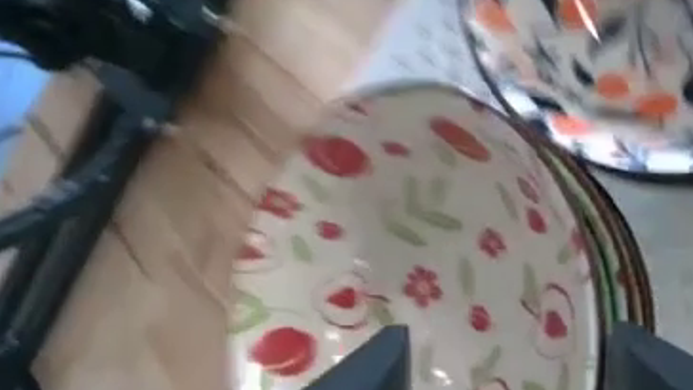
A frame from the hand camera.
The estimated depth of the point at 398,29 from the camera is 28 cm.
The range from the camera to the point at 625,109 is 17 cm.
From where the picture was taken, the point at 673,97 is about 17 cm away.
